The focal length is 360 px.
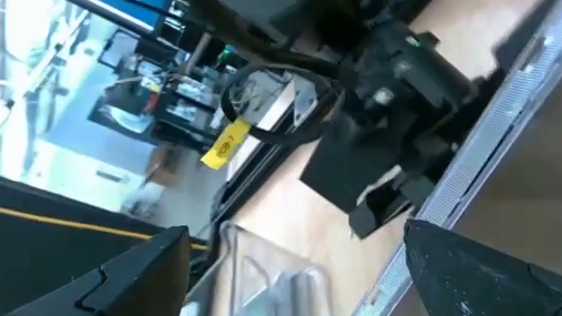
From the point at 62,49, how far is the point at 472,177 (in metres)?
4.199

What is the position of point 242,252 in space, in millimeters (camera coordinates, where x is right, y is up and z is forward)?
(-47, -115, 432)

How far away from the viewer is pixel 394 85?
17.0cm

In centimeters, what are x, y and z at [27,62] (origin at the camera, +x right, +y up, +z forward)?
(-257.5, 96.8, 352.0)

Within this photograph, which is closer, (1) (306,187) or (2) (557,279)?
(2) (557,279)

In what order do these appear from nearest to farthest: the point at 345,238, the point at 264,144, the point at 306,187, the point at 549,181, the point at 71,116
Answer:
the point at 549,181, the point at 345,238, the point at 306,187, the point at 264,144, the point at 71,116

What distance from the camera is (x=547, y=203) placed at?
0.166m

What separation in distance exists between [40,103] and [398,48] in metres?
4.044

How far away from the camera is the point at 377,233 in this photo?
0.251 m

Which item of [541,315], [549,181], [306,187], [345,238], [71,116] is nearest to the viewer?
[541,315]

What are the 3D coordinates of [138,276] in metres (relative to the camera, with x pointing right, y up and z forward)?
(-0.029, -0.024, 0.070)

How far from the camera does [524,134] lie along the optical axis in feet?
0.605

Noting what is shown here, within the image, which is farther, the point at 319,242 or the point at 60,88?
the point at 60,88

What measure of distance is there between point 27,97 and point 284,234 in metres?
3.924

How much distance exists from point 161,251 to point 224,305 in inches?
15.19

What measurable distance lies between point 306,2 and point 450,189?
0.109 meters

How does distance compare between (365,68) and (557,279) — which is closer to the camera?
(557,279)

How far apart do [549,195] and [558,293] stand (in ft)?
0.411

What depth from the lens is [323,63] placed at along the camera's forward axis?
172 millimetres

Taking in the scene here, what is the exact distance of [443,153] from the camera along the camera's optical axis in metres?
0.178

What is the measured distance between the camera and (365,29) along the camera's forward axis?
0.174m

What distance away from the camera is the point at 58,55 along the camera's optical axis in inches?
137.96

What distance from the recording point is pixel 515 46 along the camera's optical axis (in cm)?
20.2
